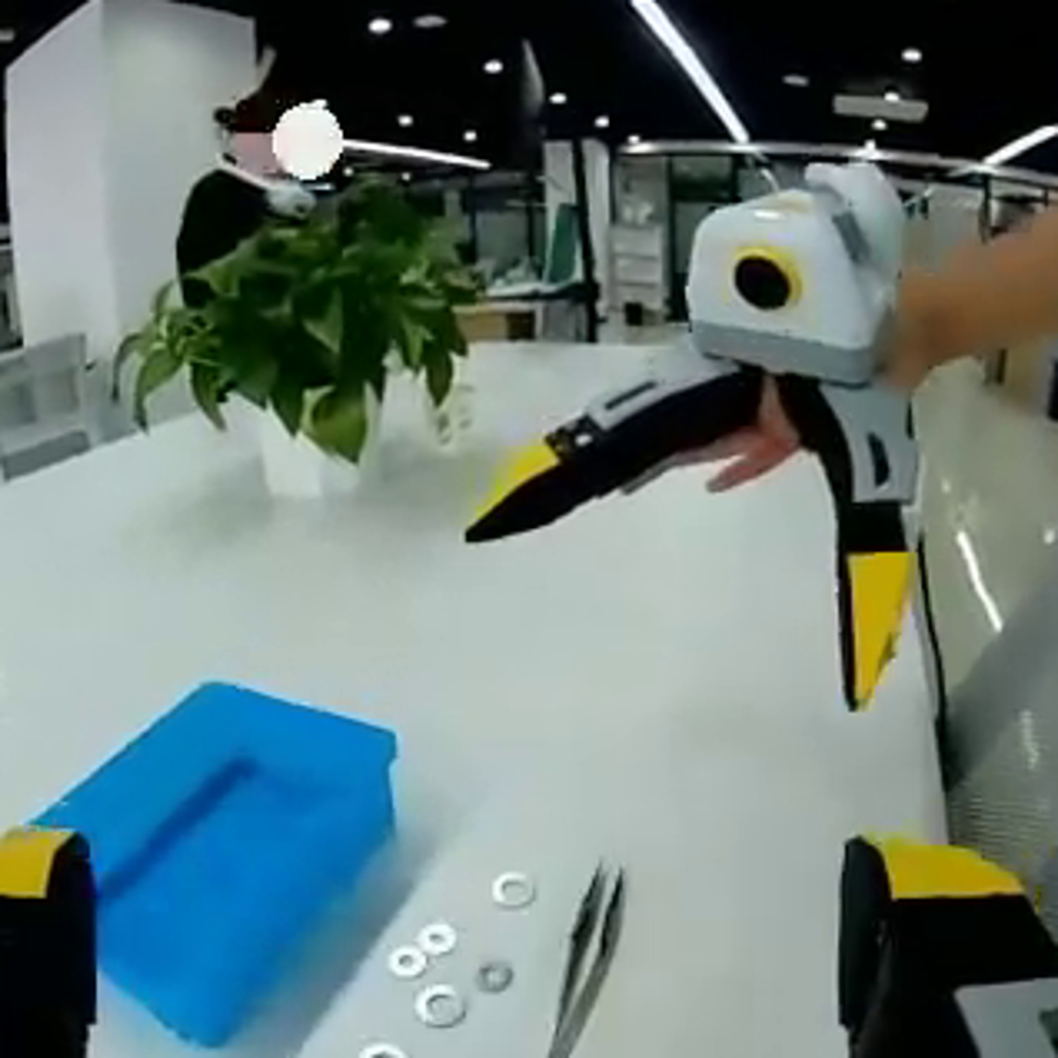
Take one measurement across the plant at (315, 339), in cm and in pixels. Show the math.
Actual span ≈ 31.9 cm
Edge pixels: (200, 409), (455, 257)
Span in pixels = √((455 − 200)² + (409 − 257)²) = 297 px
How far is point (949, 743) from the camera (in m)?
0.342
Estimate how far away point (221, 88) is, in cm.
304.5
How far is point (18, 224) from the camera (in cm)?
296.8
